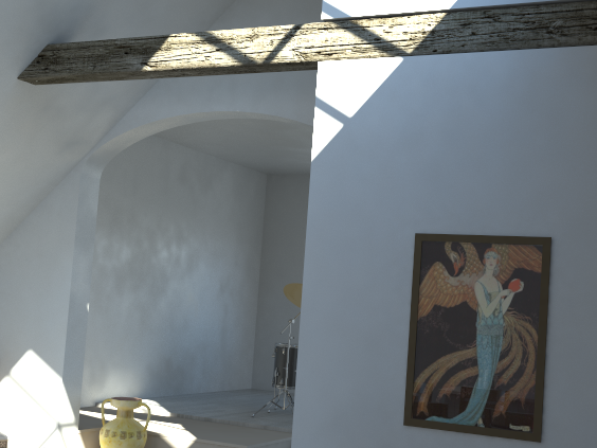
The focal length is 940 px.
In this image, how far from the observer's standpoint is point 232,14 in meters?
7.39

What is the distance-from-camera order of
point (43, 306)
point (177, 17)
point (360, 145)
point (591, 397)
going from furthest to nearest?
point (43, 306)
point (177, 17)
point (360, 145)
point (591, 397)

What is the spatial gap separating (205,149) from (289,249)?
2147 millimetres

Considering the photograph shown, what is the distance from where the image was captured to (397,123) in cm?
530

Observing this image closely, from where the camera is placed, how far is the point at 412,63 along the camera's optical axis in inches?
209

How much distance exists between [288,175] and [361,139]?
295 inches

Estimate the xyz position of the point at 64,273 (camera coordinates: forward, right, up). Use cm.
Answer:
(783, -196, -42)

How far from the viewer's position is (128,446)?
7.78m

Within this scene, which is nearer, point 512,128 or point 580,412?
point 580,412

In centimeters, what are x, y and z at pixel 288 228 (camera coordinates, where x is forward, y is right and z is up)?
(1277, -14, -6)

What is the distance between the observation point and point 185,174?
36.6ft

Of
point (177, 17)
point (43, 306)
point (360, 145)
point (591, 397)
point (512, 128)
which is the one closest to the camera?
point (591, 397)

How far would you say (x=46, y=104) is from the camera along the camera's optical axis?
7028 millimetres

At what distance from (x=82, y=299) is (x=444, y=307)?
12.7ft

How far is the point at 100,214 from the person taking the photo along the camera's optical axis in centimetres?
972

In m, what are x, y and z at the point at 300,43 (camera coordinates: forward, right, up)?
(5.65, 0.01, 1.08)

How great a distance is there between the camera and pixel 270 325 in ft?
41.7

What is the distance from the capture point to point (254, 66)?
5823 millimetres

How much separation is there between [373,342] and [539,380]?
3.05 ft

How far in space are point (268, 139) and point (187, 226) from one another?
5.51ft

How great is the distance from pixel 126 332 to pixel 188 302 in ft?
4.12

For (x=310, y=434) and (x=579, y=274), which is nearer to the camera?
(x=579, y=274)
